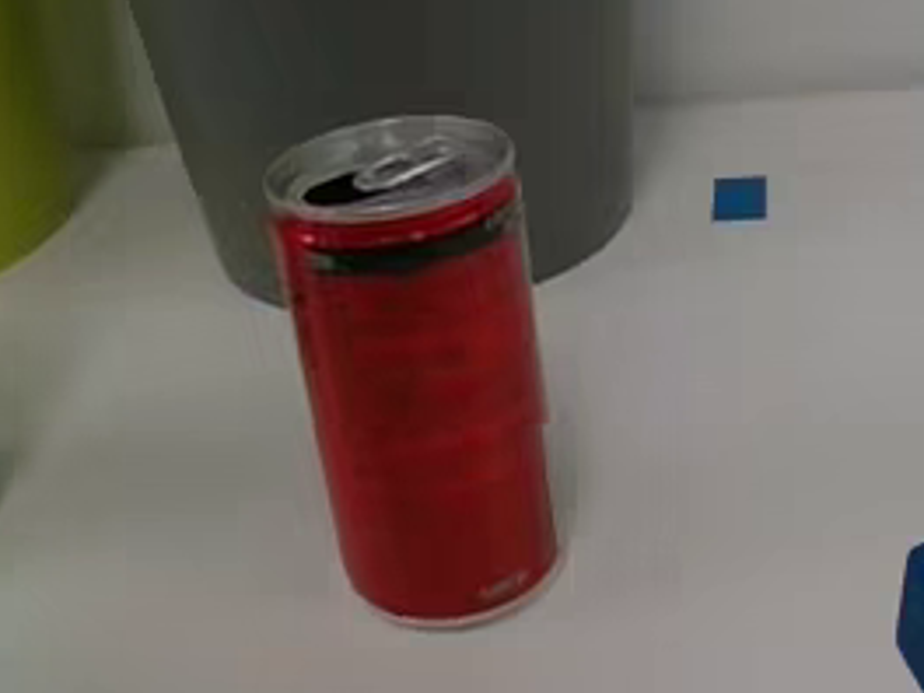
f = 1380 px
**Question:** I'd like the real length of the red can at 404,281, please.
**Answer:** Probably 4 in.

